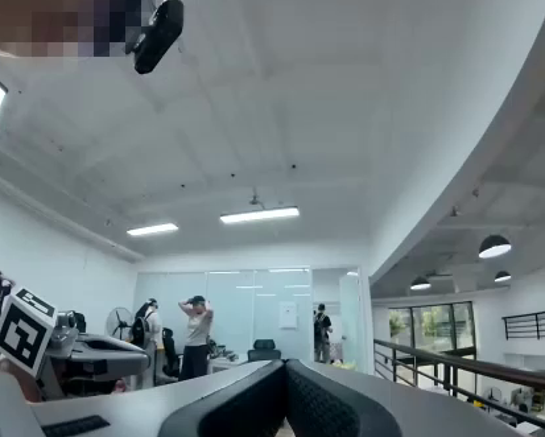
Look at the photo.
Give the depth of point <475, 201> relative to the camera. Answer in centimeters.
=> Seen from the camera, point <475, 201> lies at a depth of 308.8cm.
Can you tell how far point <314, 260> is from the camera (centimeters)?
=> Measured from the camera, point <314, 260> is 370.8cm away.
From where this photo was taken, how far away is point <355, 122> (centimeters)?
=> Point <355, 122> is at a depth of 250.8cm.
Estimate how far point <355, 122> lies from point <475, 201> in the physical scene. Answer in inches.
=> Between point <475, 201> and point <355, 122>, the distance is 130.2in.
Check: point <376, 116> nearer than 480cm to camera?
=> Yes.
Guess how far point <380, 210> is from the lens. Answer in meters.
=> Measured from the camera, point <380, 210> is 2.822m away.
